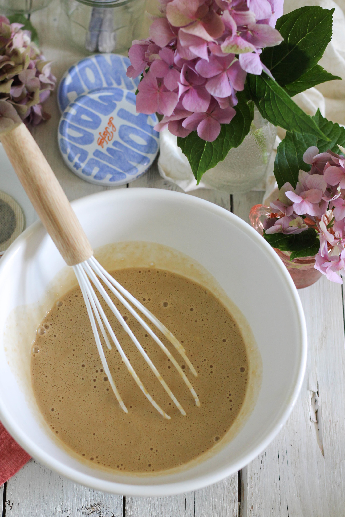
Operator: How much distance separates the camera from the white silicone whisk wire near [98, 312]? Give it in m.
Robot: ~0.524m
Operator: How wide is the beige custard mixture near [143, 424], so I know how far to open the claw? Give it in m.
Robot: ~0.167m
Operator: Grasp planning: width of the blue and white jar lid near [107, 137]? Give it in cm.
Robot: ~9.2cm
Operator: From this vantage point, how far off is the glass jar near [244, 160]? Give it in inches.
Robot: ~23.0in
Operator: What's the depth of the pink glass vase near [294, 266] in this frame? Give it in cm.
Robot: ~56.7cm
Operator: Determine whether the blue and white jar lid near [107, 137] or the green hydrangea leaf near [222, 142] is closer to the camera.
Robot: The green hydrangea leaf
